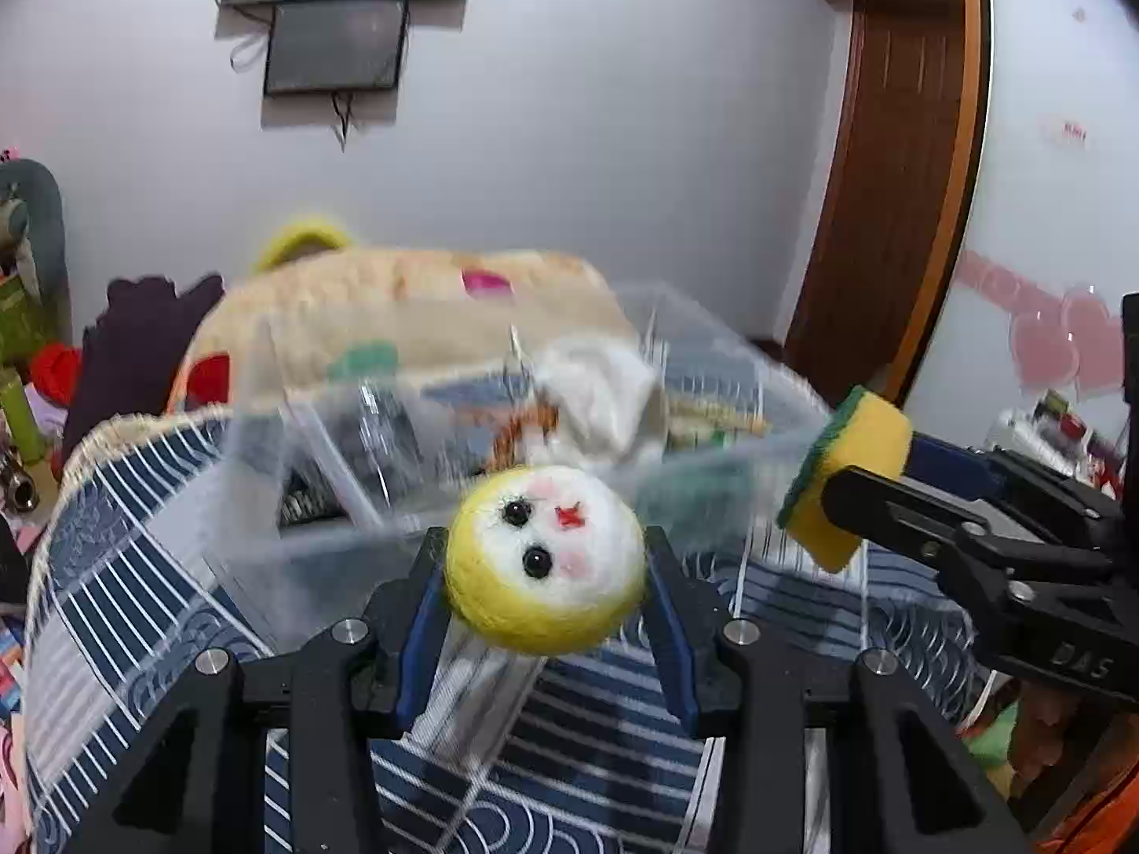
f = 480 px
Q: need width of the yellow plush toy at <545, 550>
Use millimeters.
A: 44 millimeters
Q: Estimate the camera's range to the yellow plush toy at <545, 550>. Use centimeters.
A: 10 centimeters
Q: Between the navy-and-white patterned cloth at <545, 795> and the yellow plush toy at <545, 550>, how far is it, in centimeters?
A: 10 centimeters
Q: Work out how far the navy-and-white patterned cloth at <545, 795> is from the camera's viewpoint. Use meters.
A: 0.13 meters
